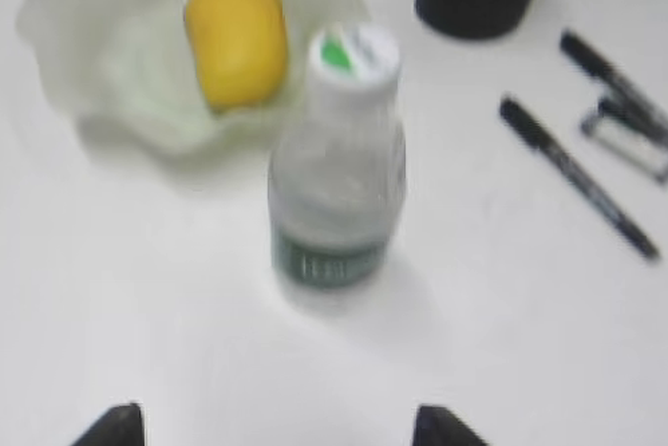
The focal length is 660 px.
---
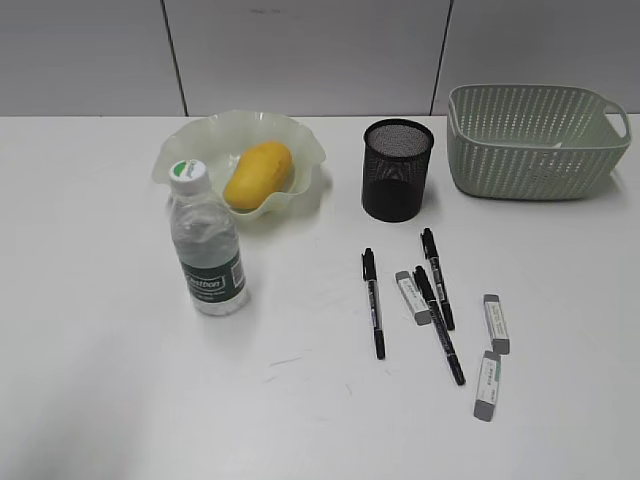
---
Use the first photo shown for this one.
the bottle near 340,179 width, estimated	5 cm
